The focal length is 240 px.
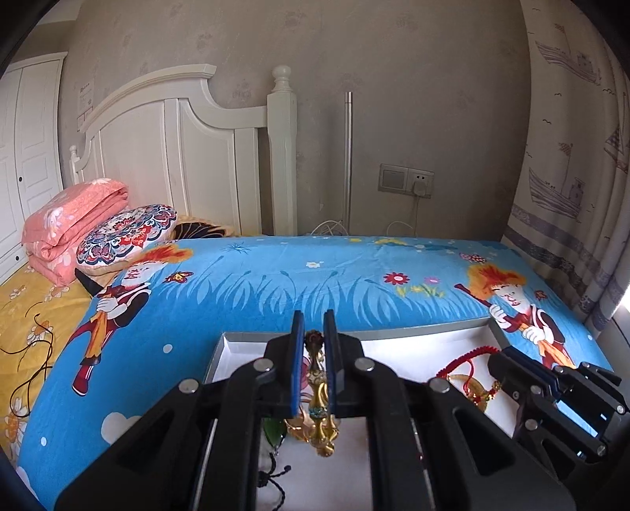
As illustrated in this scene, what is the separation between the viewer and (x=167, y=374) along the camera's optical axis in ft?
0.640

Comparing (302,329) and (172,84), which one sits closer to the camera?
(302,329)

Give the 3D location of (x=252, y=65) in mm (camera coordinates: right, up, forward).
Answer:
(-207, 645, 598)

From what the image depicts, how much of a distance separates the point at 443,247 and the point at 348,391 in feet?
1.481

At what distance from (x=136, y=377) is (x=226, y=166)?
0.726m

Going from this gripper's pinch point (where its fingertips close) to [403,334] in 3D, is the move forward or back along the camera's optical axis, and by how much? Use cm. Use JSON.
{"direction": "forward", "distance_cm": 9.2}

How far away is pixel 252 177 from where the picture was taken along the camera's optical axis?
0.753 metres

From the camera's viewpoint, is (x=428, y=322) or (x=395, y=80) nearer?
(x=428, y=322)

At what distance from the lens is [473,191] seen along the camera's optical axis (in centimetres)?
66.0

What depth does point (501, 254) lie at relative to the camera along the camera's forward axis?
423mm

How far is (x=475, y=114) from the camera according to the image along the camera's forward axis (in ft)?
1.762

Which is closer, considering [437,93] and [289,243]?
[289,243]

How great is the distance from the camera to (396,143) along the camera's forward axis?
655 mm

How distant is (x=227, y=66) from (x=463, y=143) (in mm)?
832

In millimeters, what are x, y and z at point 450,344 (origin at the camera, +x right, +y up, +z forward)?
(149, -94, 225)

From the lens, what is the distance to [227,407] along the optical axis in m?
0.057

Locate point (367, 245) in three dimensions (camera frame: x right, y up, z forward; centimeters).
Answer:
(9.4, 2.4, 42.8)

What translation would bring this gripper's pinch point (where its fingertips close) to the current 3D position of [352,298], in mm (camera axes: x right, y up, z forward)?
(50, -16, 182)

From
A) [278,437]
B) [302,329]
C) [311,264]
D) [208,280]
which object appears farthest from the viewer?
[311,264]

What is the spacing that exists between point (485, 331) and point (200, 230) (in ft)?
2.573

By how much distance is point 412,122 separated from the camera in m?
0.609

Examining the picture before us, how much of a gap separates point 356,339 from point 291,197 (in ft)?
2.287

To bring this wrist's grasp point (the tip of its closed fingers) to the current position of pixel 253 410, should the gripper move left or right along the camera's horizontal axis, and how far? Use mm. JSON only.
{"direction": "left", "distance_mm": 17}

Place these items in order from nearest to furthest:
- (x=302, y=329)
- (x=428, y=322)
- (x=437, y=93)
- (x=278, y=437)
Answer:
1. (x=302, y=329)
2. (x=278, y=437)
3. (x=428, y=322)
4. (x=437, y=93)

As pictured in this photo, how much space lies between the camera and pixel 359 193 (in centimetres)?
75.6

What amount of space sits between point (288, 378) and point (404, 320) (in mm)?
231

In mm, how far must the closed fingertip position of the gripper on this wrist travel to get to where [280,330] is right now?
145
